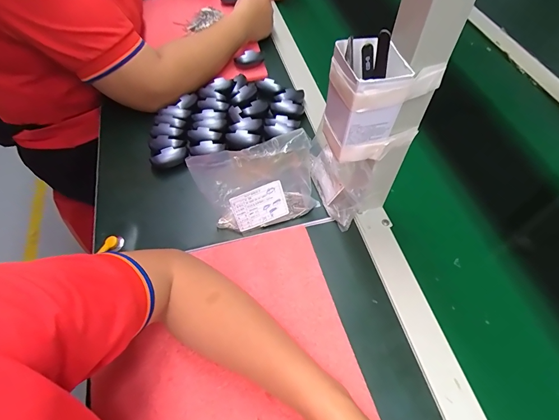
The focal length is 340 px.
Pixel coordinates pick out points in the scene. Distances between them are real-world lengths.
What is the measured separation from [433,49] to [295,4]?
0.629 metres

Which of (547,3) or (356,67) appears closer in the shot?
(356,67)

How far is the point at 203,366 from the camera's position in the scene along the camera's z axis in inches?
14.13

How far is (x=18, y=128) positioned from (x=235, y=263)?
540 millimetres

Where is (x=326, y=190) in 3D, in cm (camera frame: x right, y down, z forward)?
(6.5, -2.7, 46.7)

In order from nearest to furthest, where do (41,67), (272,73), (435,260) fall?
(435,260)
(41,67)
(272,73)

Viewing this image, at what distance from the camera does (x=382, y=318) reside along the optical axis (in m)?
0.388

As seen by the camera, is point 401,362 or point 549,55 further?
point 549,55

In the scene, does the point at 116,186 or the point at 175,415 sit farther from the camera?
the point at 116,186

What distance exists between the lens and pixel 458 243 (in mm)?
443

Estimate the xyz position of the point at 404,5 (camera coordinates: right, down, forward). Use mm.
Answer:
(102, -166, 274)

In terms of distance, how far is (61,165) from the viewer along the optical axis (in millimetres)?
665

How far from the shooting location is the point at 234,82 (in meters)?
0.575

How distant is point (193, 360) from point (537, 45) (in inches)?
62.34

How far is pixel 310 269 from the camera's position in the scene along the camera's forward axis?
0.411 m

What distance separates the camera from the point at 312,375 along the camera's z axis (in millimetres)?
301

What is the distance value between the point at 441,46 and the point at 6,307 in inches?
13.86

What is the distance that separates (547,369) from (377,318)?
0.602 ft

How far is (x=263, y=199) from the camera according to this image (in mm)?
436

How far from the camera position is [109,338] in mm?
256

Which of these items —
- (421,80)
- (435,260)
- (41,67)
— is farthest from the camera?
(41,67)

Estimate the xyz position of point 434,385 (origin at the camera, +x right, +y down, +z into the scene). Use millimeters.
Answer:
(163, 184, 353)

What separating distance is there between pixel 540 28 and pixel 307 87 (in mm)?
1183
